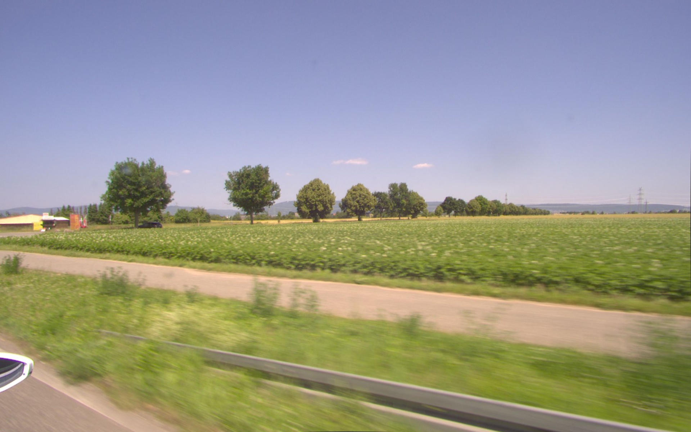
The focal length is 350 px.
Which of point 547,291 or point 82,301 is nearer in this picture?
point 82,301

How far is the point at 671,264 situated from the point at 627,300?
3535 mm

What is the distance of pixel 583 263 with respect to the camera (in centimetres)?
1011

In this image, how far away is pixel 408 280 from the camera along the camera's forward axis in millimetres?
9761

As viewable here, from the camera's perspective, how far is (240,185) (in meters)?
74.3

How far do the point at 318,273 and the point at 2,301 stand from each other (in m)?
6.83

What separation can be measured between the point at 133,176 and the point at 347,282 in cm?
5845

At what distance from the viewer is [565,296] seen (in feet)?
23.3

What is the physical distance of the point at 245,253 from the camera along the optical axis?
45.8 feet

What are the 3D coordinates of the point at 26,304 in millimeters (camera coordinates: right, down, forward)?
(-5349, 1323, 5912)

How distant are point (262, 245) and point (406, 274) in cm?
748

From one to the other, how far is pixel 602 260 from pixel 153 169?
209 ft

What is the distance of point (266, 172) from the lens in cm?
7519

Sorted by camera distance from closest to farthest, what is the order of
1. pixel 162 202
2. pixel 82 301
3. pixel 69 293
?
pixel 82 301 → pixel 69 293 → pixel 162 202

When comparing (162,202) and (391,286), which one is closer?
(391,286)

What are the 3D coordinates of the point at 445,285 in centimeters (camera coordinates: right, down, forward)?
(236, 144, 838)

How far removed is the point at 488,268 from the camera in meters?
9.44

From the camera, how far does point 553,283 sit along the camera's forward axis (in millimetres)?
8535

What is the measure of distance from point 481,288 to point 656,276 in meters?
3.69

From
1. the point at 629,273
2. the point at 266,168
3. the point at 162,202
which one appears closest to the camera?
the point at 629,273

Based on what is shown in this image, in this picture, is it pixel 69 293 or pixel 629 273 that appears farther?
pixel 629 273

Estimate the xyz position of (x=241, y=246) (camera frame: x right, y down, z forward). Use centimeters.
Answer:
(-463, 102, 1563)

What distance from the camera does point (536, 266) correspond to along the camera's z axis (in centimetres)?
936
